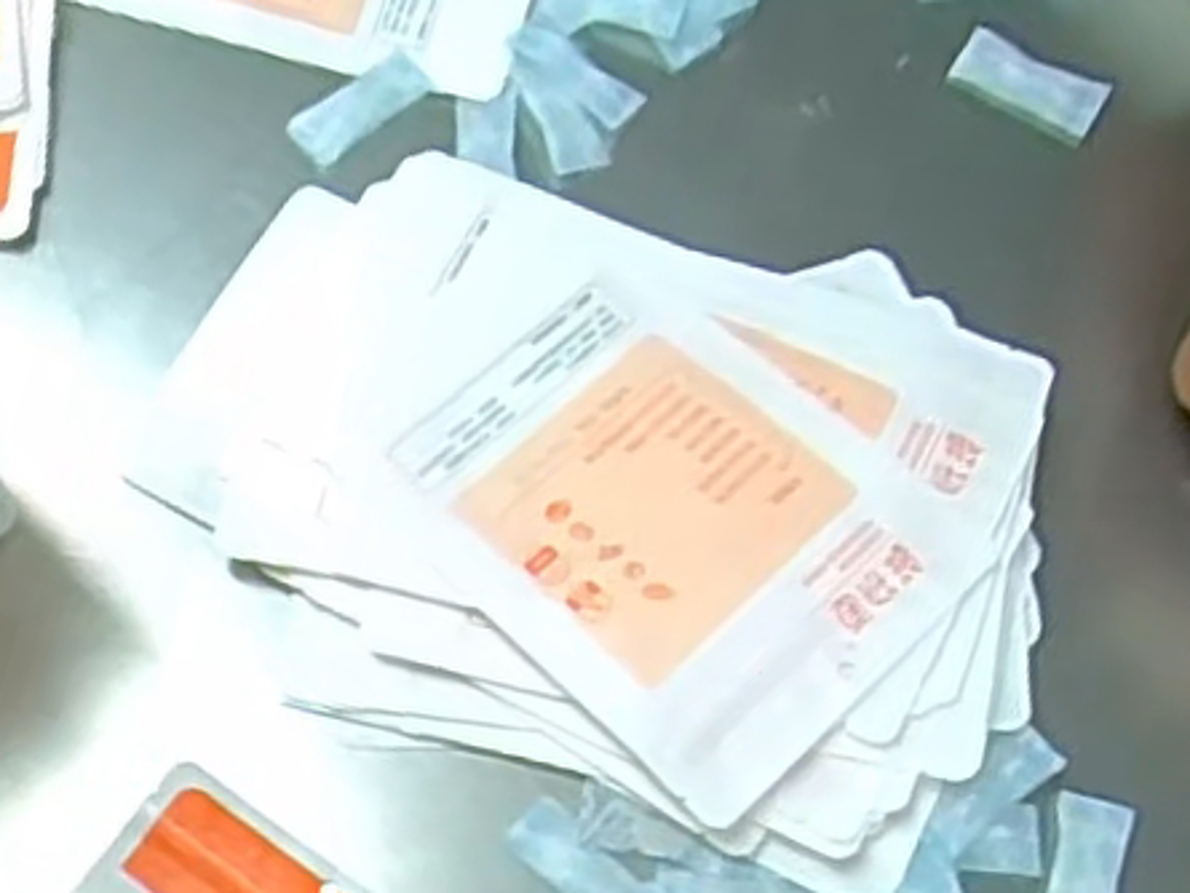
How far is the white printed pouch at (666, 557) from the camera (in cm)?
66.2
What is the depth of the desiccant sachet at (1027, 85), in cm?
75.2
